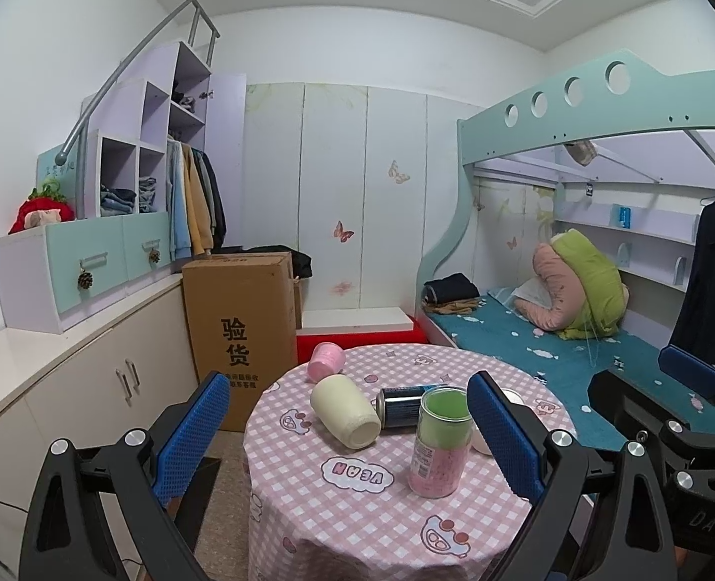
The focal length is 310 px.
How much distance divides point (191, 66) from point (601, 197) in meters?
2.735

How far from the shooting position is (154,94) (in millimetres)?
951

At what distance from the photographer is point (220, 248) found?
166.9 cm

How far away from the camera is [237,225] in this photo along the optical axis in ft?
5.646

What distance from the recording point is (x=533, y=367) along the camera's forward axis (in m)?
1.133

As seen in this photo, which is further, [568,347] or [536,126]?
[568,347]

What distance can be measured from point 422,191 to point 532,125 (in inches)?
35.71

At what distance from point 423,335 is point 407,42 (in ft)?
6.541

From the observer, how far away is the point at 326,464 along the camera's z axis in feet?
1.229

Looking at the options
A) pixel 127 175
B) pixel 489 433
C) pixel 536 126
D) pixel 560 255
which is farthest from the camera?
pixel 560 255

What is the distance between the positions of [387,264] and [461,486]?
1.705 m

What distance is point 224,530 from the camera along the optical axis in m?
0.773

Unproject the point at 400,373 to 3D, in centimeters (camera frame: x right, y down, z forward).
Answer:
(9.2, 17.4, 62.4)

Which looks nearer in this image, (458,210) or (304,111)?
(304,111)

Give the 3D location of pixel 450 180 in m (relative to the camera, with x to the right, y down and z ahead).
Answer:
(0.619, -0.727, 1.880)

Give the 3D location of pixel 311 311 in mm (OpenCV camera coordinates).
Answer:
(-292, 135, 1943)

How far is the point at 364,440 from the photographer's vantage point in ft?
1.311

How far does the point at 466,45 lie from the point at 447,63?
0.971ft

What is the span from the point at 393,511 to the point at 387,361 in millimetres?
394

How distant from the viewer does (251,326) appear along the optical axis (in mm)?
1206

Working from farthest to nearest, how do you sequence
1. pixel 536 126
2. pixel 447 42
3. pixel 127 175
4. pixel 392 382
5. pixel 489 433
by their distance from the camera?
pixel 447 42 → pixel 536 126 → pixel 127 175 → pixel 392 382 → pixel 489 433

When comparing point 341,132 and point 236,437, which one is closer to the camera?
point 236,437

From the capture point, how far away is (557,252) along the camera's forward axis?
5.029 feet
